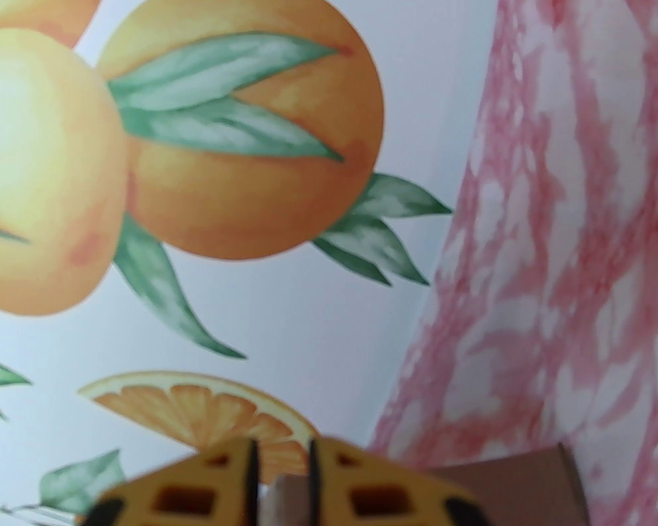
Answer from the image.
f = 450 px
Operator: Camera distance of pixel column 355, row 412? Measure in cm. No need to be exact. Tell me briefly.
Robot: Around 52 centimeters.
Operator: Pixel column 529, row 72: less than 20 centimeters from camera?
Robot: nope
Operator: Give me the depth of pixel column 357, row 245. Measure in cm. No need to be exact. Tell me briefly.
Robot: 43 centimeters or so.
Operator: Depth to pixel column 455, row 358, please. Measure in cm. No need to be exact. Tell me briefly.
Robot: Approximately 36 centimeters.
Operator: Estimate the distance that separates pixel column 43, row 431 and pixel column 455, row 358. Measure in cm. No need to be exact. Tell me briefly.
Robot: That's roughly 53 centimeters.
Operator: Please compute the straight-line distance between pixel column 357, row 245 and pixel column 355, row 412. Measure in cm. No need to be exact. Tell me briefly.
Robot: They're about 22 centimeters apart.
Operator: Roughly how much farther back than pixel column 553, row 67 is pixel column 43, row 431? Measure in cm. No need to be exact. Tell me briefly.
Robot: Approximately 21 centimeters.
